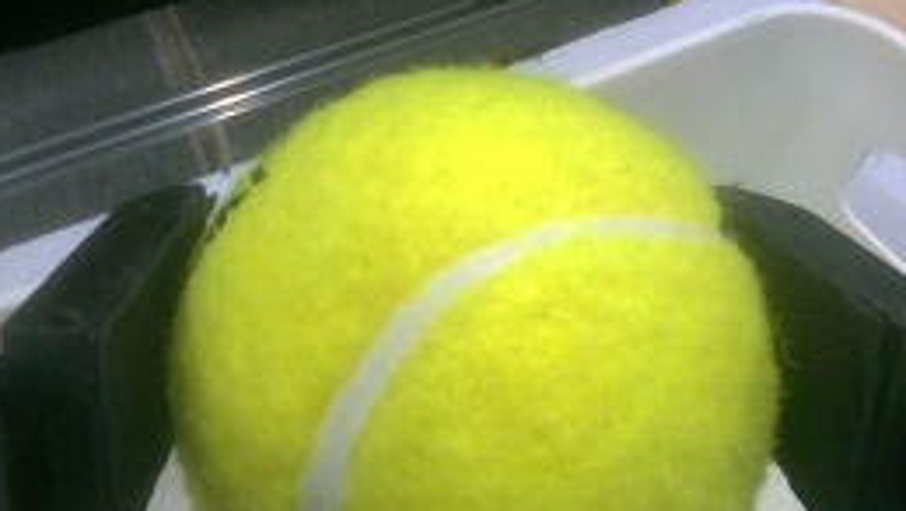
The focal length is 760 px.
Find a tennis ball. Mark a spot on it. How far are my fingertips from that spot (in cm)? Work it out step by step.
Where the fingertips would meet: at (447, 226), depth ≈ 11.2 cm
Tennis ball: at (473, 362), depth ≈ 6.3 cm
Forward = object depth − fingertip depth = 6.3 − 11.2 = -4.9 cm
Right of the fingertips ≈ -0.2 cm
Down from the fingertips ≈ 0.8 cm
Total distance = √(forward² + right² + down²) = √((-4.9)² + (-0.2)² + 0.8²) = 5.0 cm
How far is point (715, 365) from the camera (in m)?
0.07
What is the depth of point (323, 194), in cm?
7.1
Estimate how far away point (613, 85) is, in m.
0.15
